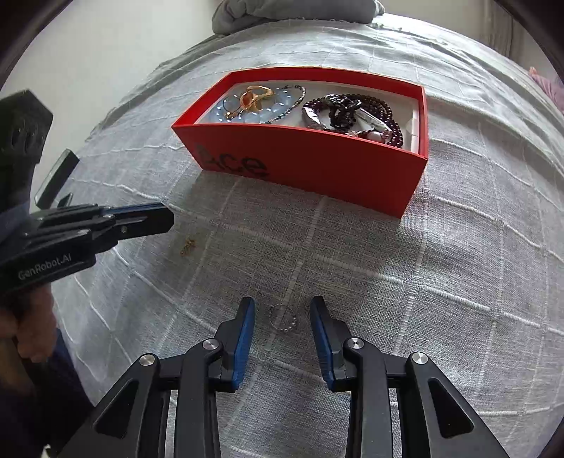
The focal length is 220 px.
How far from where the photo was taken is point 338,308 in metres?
0.118

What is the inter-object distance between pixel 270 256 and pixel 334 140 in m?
0.079

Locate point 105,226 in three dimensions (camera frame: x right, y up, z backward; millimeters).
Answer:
(-100, 12, -92)

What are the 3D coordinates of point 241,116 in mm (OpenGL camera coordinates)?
(-32, 99, -140)

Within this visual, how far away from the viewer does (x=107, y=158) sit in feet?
0.947

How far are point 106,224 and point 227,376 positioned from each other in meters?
0.104

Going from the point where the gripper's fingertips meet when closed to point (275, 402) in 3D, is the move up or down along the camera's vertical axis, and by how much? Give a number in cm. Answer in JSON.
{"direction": "down", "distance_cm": 5.4}

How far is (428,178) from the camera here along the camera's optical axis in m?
0.134

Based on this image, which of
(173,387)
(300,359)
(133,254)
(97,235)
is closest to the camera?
(173,387)

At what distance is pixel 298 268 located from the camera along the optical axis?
0.132m

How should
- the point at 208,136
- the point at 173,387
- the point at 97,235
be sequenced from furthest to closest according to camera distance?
1. the point at 208,136
2. the point at 97,235
3. the point at 173,387

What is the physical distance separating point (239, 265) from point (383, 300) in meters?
0.093

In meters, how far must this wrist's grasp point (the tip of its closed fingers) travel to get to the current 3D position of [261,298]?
0.016

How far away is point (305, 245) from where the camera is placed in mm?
135

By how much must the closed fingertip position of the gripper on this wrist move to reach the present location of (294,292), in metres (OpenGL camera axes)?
(0.006, 0.010, 0.001)

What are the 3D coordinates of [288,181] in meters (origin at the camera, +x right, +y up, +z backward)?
(0.004, 0.047, -0.150)

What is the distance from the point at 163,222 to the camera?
0.135m

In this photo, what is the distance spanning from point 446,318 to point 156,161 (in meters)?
0.316

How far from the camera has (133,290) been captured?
15.6 cm

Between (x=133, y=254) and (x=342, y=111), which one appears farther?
(x=133, y=254)

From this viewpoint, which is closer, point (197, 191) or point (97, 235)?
point (97, 235)

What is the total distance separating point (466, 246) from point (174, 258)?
0.216m

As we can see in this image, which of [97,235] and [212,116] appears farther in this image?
[212,116]

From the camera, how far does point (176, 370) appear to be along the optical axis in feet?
0.209

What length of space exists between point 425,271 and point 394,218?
4.0 cm

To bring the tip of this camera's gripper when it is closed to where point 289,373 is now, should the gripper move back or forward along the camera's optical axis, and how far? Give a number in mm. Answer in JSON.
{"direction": "back", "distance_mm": 19}

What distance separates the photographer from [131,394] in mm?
47
